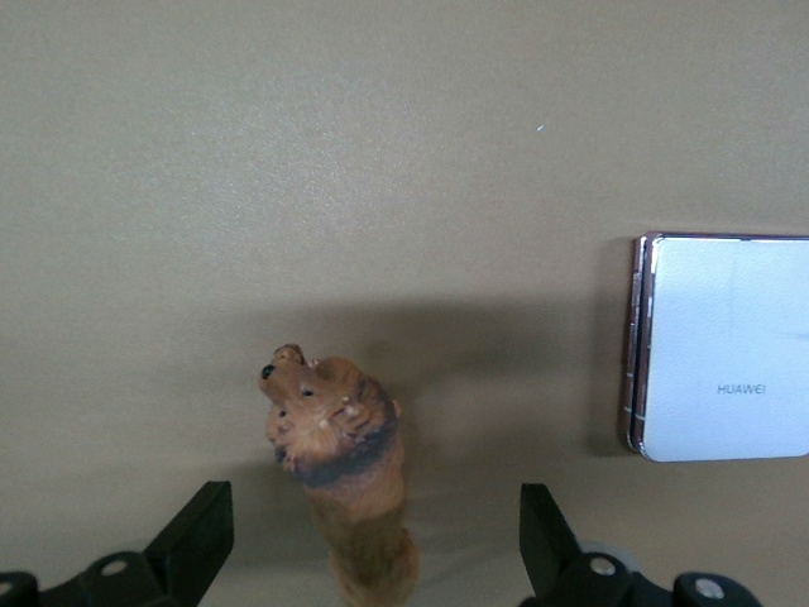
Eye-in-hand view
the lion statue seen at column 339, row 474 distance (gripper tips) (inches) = 1.8
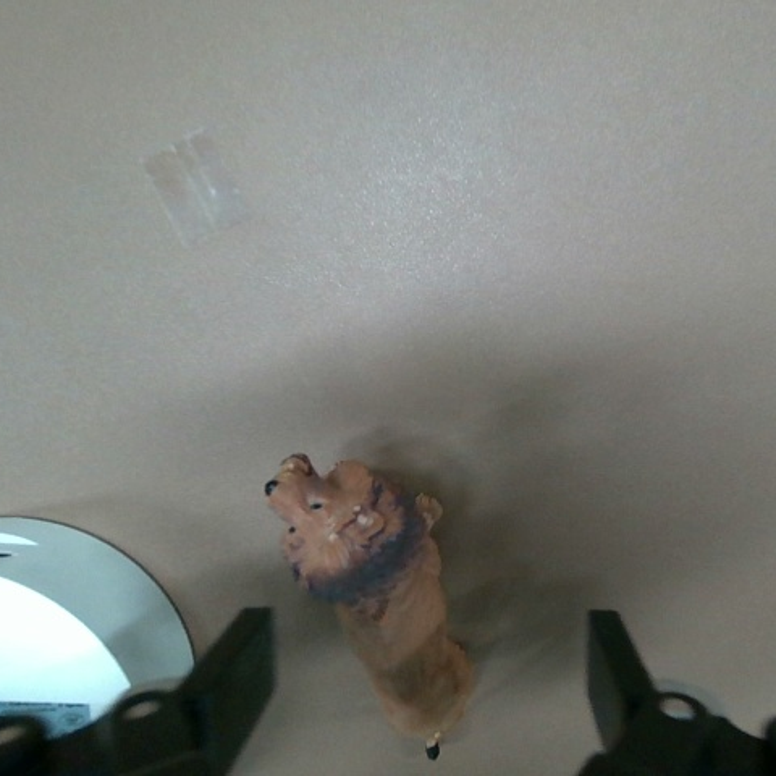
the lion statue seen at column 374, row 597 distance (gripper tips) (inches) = 0.9
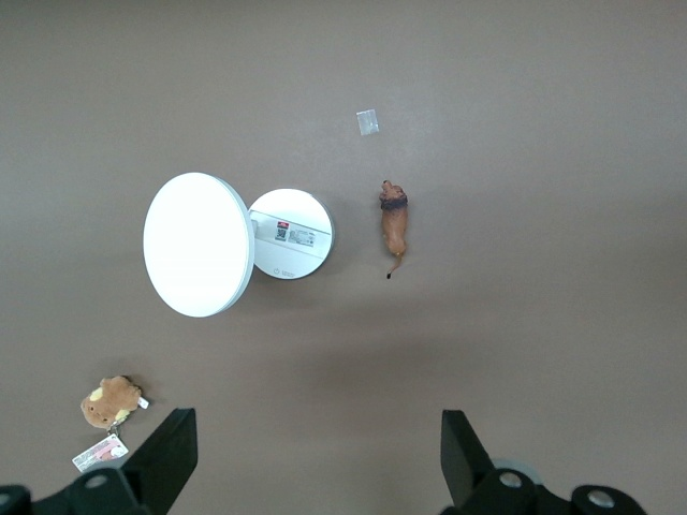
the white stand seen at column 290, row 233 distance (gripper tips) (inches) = 15.7
